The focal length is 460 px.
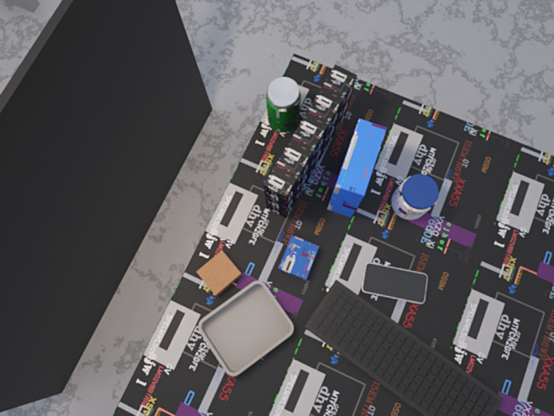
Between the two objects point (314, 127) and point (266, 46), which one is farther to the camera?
point (266, 46)

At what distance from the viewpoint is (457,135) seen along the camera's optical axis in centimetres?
114.9

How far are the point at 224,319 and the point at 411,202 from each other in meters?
0.494

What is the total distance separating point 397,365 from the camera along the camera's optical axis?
1.004m

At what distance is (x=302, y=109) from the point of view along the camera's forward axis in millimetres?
1174

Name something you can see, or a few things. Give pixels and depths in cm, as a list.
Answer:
- phone [395, 283]: 105.6 cm
- jar [415, 197]: 100.5 cm
- box [298, 258]: 105.4 cm

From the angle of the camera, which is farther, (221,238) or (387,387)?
(221,238)

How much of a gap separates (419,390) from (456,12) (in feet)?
5.391

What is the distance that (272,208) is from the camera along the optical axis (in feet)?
3.554

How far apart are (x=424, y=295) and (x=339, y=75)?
0.527 metres

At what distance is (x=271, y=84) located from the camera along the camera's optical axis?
1.033m

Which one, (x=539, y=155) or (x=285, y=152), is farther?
(x=539, y=155)

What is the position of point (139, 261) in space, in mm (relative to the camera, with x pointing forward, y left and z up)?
(1739, 521, -201)

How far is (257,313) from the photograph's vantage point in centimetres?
104.9

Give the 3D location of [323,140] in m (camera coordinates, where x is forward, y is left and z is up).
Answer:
(1.015, -0.103, 0.149)

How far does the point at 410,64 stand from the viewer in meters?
1.920

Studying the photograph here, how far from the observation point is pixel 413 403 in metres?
0.987

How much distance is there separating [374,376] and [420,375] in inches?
3.91
